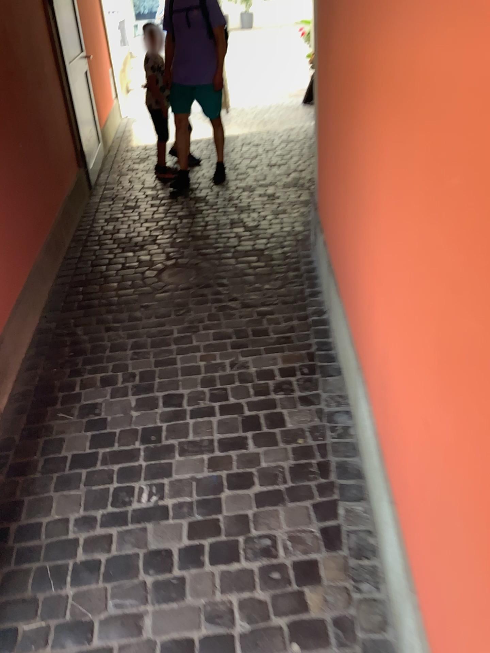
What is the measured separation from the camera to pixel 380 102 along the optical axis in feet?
4.67

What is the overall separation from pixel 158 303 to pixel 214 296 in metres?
0.31

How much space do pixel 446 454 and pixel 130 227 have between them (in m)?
3.42

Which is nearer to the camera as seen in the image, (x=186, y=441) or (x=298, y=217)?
(x=186, y=441)

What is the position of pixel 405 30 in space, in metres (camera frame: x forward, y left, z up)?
(1.13, -0.34, 0.60)

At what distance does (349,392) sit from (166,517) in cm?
85

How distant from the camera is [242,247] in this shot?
359cm

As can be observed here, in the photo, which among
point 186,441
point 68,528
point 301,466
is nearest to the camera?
point 68,528

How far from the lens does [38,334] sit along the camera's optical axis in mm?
2764

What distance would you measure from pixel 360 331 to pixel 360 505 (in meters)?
0.59

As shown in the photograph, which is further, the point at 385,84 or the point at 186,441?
the point at 186,441

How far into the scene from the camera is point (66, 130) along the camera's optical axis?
4238mm

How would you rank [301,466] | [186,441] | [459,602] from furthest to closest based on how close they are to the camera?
[186,441] → [301,466] → [459,602]

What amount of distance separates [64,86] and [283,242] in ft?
7.25

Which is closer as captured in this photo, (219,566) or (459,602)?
(459,602)

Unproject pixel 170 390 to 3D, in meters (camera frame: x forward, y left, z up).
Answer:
(2.32, 0.31, -0.30)

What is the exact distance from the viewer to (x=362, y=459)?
6.08 feet

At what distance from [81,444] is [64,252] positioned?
1865mm

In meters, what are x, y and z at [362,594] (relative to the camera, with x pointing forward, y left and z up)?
(1.49, -0.32, -0.75)

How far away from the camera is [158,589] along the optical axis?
1.54 metres

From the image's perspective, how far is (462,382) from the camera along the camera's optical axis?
85 centimetres

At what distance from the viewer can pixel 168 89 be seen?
15.3 feet

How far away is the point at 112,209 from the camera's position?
14.5 feet
